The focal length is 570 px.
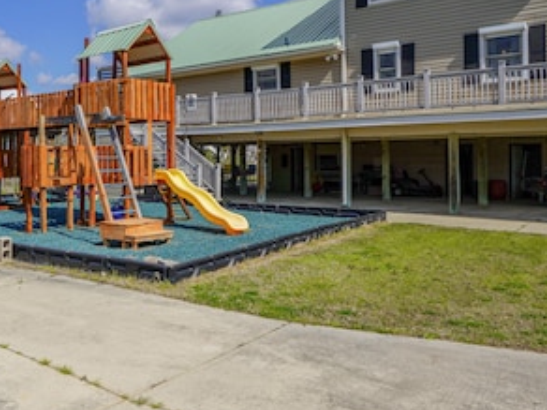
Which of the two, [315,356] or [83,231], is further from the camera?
[83,231]

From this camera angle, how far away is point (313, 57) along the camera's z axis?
867 inches

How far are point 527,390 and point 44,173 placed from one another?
10068mm

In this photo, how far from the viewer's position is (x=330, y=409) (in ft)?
14.2

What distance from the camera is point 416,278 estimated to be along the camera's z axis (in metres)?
9.02

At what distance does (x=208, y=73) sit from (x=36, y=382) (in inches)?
866

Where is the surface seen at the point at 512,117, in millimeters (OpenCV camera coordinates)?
(5679, -2218, 15132)

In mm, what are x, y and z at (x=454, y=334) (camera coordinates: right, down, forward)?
(1756, 1270, 6393)

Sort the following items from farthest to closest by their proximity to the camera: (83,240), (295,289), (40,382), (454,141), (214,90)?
1. (214,90)
2. (454,141)
3. (83,240)
4. (295,289)
5. (40,382)

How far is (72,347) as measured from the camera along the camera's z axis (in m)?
5.30

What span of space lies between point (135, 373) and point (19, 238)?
758 centimetres

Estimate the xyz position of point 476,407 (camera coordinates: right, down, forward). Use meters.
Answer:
(1.38, 1.40, 4.56)

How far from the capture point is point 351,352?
18.4 ft

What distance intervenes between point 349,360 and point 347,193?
13436 mm

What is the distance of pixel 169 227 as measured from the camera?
13.4 metres

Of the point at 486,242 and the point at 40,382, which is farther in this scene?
the point at 486,242

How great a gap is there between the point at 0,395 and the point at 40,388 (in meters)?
0.29

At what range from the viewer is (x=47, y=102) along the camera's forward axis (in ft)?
48.9

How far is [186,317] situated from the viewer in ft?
21.3

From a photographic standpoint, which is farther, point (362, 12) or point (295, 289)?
point (362, 12)

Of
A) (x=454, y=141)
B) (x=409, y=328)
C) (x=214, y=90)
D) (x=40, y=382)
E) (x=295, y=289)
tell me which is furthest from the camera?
(x=214, y=90)

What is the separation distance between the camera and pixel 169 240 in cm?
1127

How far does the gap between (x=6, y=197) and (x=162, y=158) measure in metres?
7.18
